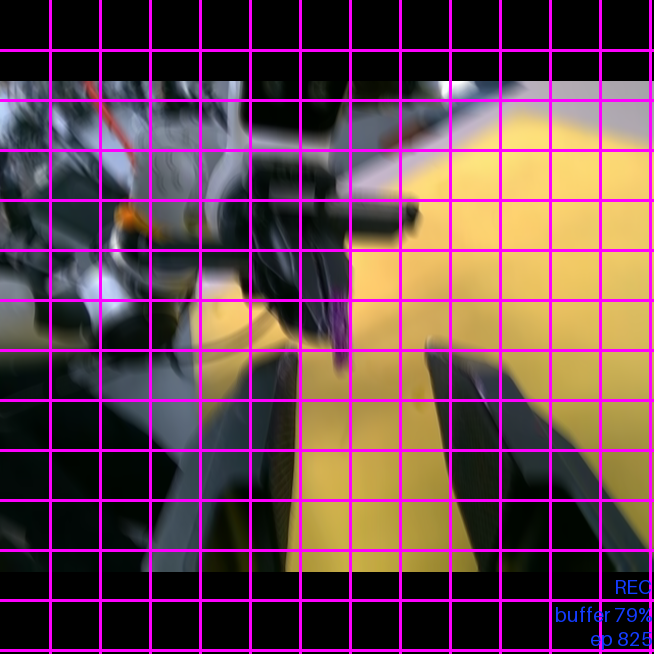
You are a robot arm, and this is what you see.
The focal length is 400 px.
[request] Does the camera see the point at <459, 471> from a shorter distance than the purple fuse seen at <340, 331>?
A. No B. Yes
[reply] B
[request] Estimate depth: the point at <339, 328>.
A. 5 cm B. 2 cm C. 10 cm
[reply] C
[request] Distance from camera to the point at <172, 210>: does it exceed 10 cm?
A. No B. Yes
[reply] B
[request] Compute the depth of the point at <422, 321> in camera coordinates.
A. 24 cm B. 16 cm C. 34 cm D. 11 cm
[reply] C
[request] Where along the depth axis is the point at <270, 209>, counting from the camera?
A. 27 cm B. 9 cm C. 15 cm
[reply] C
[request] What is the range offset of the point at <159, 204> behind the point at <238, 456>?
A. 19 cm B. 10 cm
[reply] A
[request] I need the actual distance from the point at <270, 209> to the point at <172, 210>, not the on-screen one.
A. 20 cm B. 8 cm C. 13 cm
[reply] C
